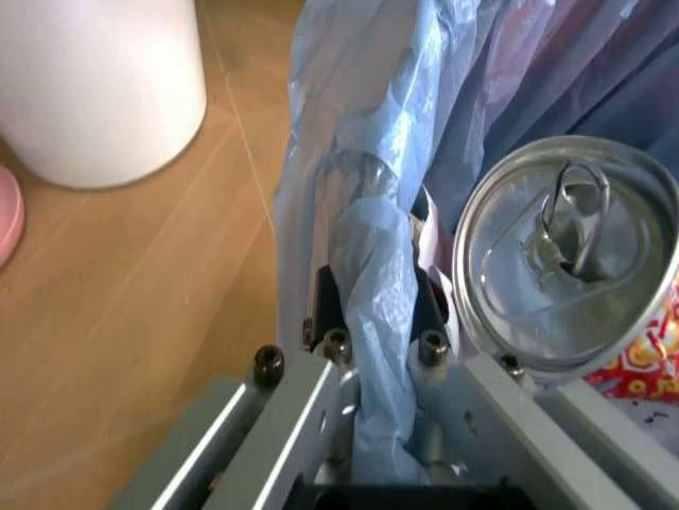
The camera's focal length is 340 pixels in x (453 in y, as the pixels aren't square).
* **camera depth of the point at (x=35, y=412):** 427 millimetres.
* **closest to lens, the point at (x=109, y=183) or the point at (x=38, y=72):** The point at (x=38, y=72).
* **Distance (the point at (x=209, y=137), the point at (x=85, y=266)):** 269 millimetres.
* **measured depth of the point at (x=85, y=266):** 516 millimetres.
* **closest to lens, the point at (x=30, y=78) or the point at (x=209, y=137):** The point at (x=30, y=78).
* **depth reading for the point at (x=38, y=82):** 412 millimetres.
* **true distance the point at (x=38, y=82) to the point at (x=30, y=78):** 8 millimetres.
